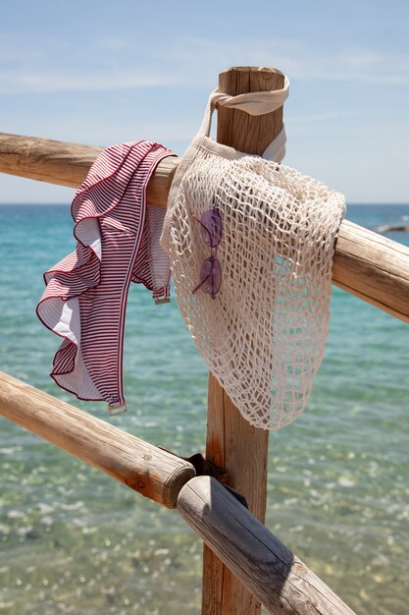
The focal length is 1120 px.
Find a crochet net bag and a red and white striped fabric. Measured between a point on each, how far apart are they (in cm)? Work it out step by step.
Crochet net bag: at (255, 273), depth ~ 157.8 cm
Red and white striped fabric: at (105, 272), depth ~ 175.1 cm
Difference across the image ~ 22.7 cm
Depth difference = 175.1 - 157.8 = 17.3 cm
Straight-line distance = sqrt(difference across the image**2 + depth difference**2) = sqrt(22.7**2 + 17.3**2) = 28.5 cm
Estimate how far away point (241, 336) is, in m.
1.619
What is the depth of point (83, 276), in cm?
177.4
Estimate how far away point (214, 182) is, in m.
1.607
